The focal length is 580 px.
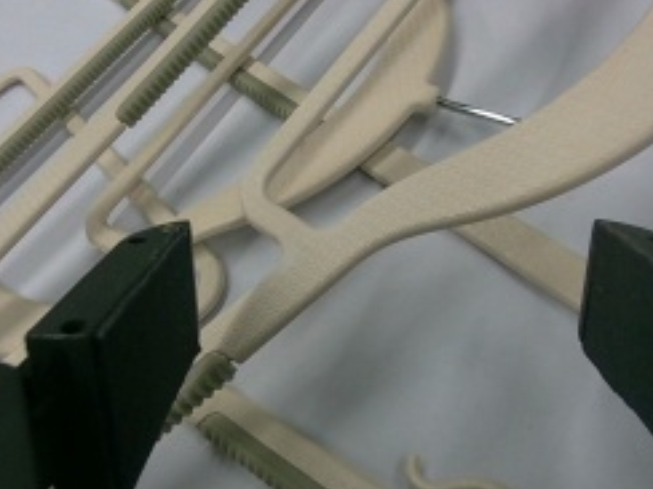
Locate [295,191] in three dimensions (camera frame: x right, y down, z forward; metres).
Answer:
(-0.008, -0.015, 0.162)

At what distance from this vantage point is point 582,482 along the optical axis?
109 millimetres

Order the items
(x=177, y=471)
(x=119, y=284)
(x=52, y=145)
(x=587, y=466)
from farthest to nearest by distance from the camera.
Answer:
(x=52, y=145) → (x=177, y=471) → (x=587, y=466) → (x=119, y=284)

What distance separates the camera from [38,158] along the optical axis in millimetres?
203

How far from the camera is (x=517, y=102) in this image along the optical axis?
0.16 metres

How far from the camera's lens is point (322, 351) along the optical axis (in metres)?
0.14

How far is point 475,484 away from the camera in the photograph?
112mm

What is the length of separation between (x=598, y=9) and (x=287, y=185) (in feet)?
0.36

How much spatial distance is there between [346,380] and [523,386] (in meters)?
0.04

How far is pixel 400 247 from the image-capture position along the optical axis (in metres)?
0.15

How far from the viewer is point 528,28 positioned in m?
0.18

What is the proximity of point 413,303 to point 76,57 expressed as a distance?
178 mm

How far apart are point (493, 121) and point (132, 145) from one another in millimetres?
118

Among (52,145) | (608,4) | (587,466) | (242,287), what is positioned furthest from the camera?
(52,145)

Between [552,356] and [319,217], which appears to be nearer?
[552,356]

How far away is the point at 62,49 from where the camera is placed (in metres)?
0.24

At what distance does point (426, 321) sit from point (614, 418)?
43 mm

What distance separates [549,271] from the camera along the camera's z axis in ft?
0.43

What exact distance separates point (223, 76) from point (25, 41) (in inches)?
4.36

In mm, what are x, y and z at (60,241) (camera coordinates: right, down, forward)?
(-81, -1, 179)

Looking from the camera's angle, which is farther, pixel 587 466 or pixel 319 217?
pixel 319 217

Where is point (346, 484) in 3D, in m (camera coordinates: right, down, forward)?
(0.004, 0.048, 0.117)

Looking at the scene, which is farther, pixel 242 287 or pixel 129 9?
pixel 129 9
